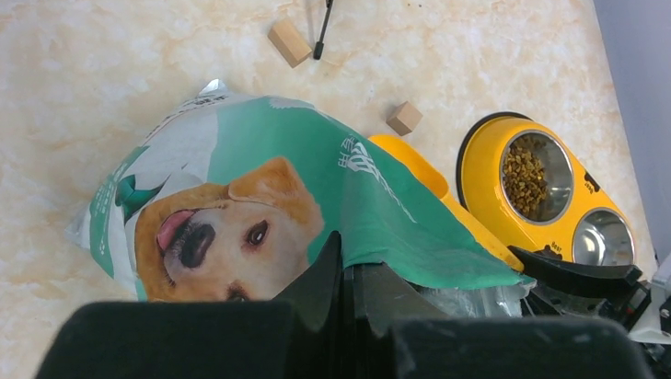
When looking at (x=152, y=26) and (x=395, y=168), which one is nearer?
(x=395, y=168)

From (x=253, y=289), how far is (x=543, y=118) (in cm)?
61.7

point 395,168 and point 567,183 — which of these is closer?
point 395,168

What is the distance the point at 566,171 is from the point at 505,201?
0.13 metres

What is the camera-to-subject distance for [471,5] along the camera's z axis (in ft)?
2.00

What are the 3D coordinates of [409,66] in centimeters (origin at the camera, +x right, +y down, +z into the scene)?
(10.5, -17.5, 56.0)

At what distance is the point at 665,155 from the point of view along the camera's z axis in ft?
2.28

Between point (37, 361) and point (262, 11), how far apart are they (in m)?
0.45

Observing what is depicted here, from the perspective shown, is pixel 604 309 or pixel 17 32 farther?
pixel 17 32

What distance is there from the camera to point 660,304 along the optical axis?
275 mm

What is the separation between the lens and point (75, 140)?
16.40 inches

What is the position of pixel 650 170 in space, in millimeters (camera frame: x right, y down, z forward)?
(578, -35, 700)

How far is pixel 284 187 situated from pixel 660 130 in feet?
2.66

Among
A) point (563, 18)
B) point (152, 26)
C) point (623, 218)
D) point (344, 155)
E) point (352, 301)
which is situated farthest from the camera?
point (563, 18)

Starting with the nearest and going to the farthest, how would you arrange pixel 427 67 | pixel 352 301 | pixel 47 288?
pixel 352 301
pixel 47 288
pixel 427 67

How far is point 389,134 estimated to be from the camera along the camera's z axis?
539mm

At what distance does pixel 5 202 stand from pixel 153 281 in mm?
287

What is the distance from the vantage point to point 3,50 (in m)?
0.40

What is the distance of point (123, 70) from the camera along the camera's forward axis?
0.44 m

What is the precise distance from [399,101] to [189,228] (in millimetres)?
406

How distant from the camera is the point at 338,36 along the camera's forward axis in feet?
1.73

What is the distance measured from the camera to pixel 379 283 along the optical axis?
9.3 centimetres

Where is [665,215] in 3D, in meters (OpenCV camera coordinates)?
(0.615, 0.049, 0.708)
